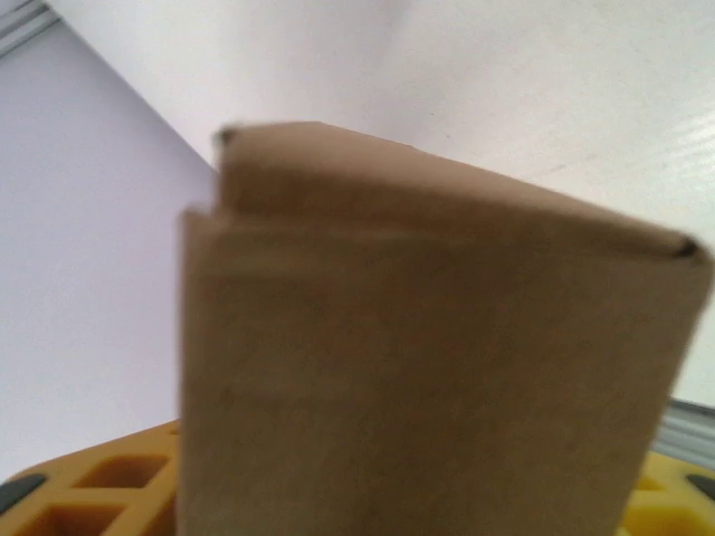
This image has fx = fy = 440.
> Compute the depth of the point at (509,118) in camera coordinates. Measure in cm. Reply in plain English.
Looks like 21.3 centimetres.
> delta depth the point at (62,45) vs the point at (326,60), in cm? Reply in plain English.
It's 37.0 centimetres deeper.
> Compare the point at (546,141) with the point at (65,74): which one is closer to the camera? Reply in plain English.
The point at (546,141), it seems.
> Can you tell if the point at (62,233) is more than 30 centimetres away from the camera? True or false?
True
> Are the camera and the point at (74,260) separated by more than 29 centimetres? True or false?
True
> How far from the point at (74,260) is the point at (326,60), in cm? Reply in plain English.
roughly 54.1 centimetres
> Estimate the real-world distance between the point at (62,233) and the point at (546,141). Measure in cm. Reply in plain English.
Roughly 66.6 centimetres in a straight line.
